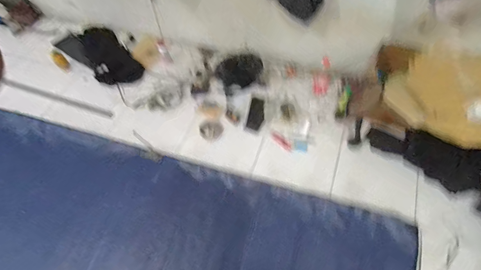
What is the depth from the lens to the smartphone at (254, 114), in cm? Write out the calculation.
Opposite edges: (260, 98), (252, 130)
True span parallel to the image plane ≈ 17.8 cm
Apparent span = √((260 - 252)² + (130 - 98)²) = 33 px
Focal length ≈ 300 px
Depth = focal length × true span / apparent span = 300 × 17.8 / 33 = 161.8 cm
